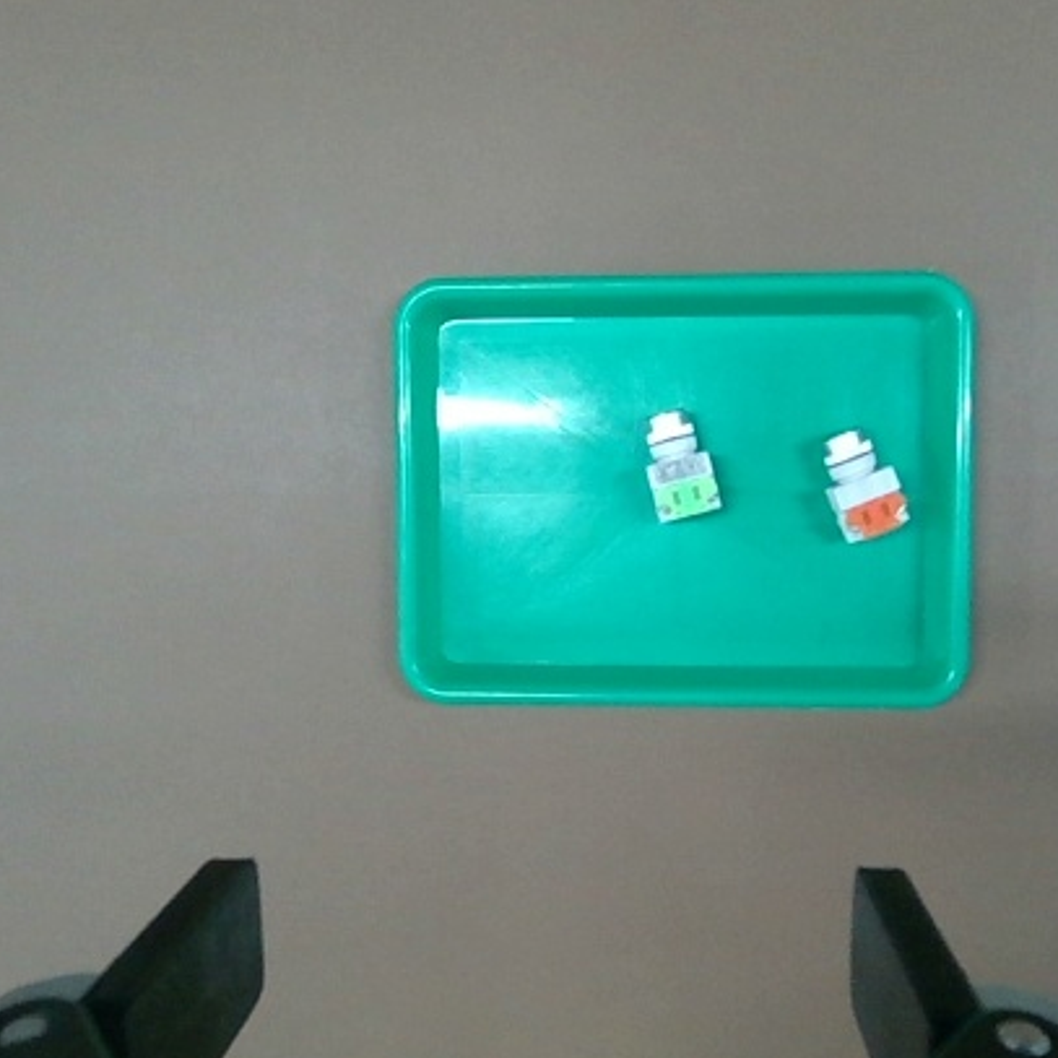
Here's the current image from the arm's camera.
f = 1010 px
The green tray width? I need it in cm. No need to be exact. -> 34 centimeters
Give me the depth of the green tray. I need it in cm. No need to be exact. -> 62 centimeters
